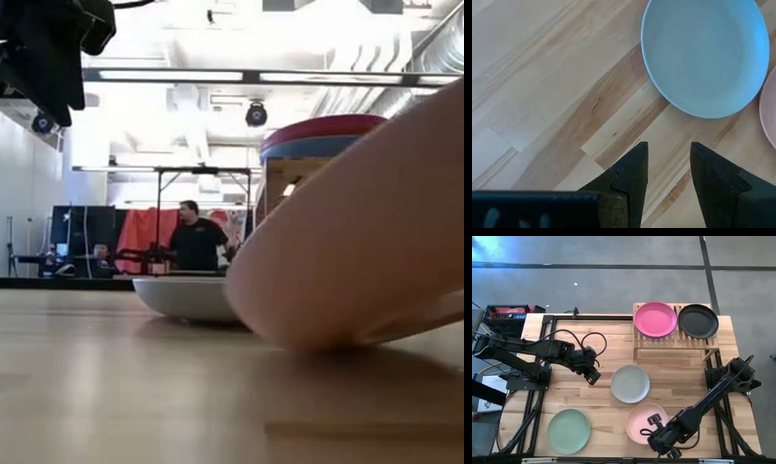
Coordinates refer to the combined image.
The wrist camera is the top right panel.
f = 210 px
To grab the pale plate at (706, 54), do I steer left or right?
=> Right
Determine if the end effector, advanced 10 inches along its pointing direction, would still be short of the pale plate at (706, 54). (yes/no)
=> No
